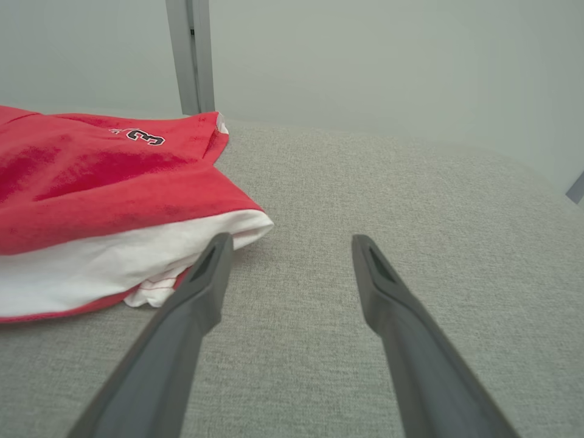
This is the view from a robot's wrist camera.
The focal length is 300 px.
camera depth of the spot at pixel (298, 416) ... 0.135 m
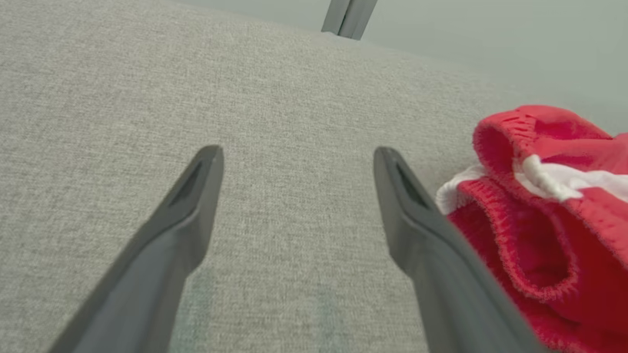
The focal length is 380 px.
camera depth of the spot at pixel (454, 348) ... 0.067 m
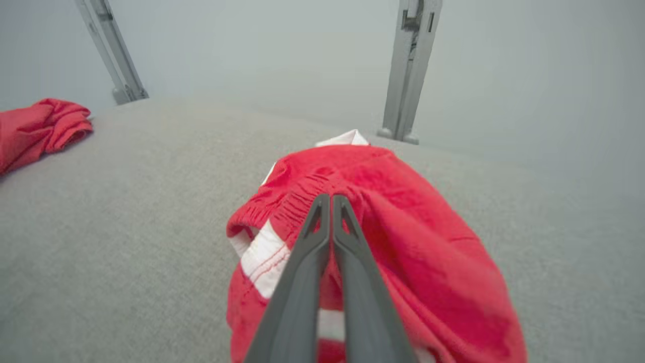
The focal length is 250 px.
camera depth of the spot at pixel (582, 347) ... 0.145 m
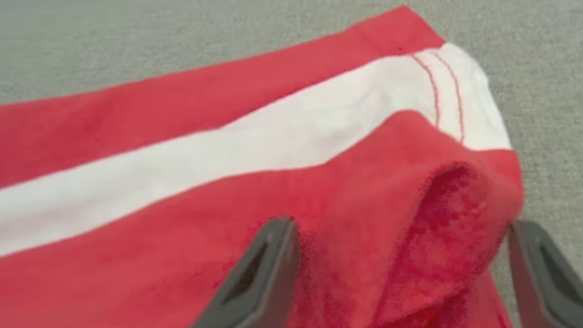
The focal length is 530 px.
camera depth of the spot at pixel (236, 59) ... 0.208 m
